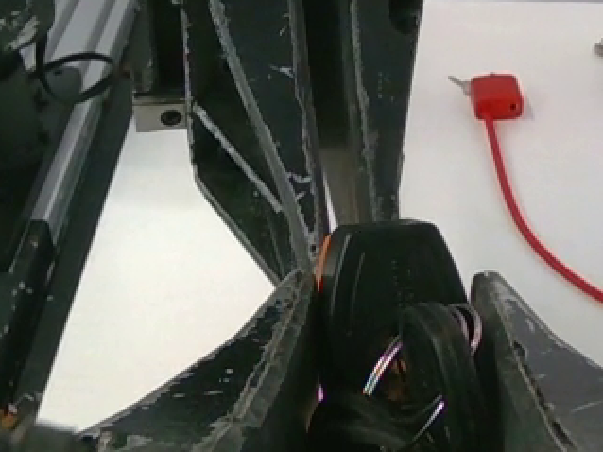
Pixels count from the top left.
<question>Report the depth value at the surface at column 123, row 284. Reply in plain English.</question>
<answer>The surface at column 123, row 284 lies at roughly 17.5 inches from the camera.</answer>
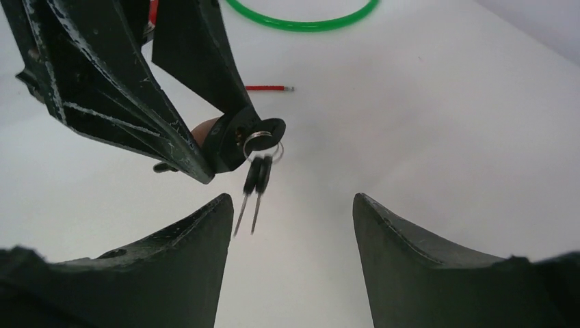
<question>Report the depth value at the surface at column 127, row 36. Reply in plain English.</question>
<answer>The surface at column 127, row 36 lies at roughly 4.5 inches from the camera.</answer>
